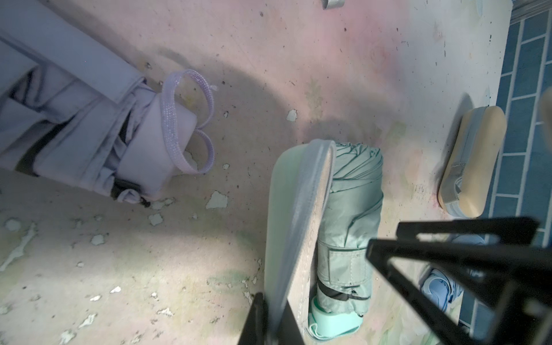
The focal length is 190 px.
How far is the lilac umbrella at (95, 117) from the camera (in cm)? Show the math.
Actual size ≈ 6.1 cm
Edge pixels: (76, 186), (114, 53)
Apparent size = √((114 − 76)² + (186 − 53)²) = 138 px
Depth = focal length × actual size / apparent size = 190 × 6.1 / 138 = 8.4 cm
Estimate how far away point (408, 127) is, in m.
0.264
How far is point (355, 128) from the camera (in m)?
0.210
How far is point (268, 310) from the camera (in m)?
0.076
